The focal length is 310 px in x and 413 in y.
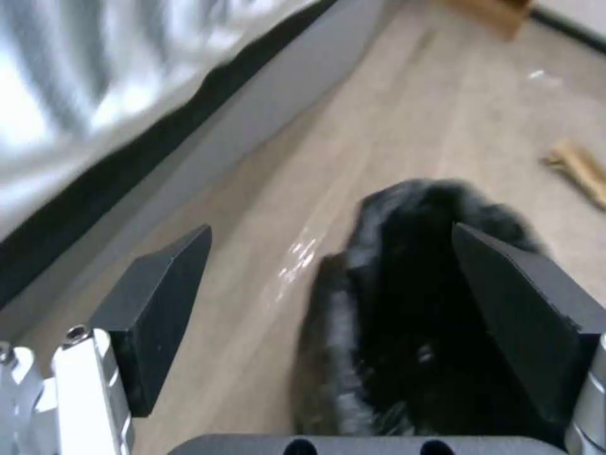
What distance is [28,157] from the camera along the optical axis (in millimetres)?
187

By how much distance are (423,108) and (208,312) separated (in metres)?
0.766

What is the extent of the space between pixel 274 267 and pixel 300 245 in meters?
0.065

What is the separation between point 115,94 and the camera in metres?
0.219

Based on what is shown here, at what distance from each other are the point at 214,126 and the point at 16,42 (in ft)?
1.270

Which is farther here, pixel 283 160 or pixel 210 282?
pixel 283 160

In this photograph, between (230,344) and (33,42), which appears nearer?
(33,42)

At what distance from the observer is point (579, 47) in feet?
4.667

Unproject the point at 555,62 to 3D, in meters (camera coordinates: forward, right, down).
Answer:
(1.300, 1.062, -0.532)

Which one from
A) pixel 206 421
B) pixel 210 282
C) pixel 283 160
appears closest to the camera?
pixel 206 421

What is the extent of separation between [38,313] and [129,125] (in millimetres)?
335

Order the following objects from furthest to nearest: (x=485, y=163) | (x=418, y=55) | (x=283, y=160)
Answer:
(x=418, y=55) → (x=485, y=163) → (x=283, y=160)

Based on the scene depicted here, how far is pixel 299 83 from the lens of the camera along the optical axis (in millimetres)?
708

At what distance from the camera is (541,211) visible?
2.605 feet

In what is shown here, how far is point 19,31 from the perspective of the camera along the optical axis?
0.551 feet

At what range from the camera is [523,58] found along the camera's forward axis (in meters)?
1.262

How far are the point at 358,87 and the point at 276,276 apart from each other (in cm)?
56.4

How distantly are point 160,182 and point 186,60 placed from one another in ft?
0.958

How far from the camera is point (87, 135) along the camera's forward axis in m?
0.213

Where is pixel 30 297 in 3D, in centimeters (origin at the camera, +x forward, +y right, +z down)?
(40.8, -36.4, 6.7)

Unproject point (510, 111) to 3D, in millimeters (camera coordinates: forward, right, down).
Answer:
(1020, 684, -296)

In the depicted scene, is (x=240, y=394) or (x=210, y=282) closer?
(x=240, y=394)

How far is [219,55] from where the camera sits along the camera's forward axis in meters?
0.303
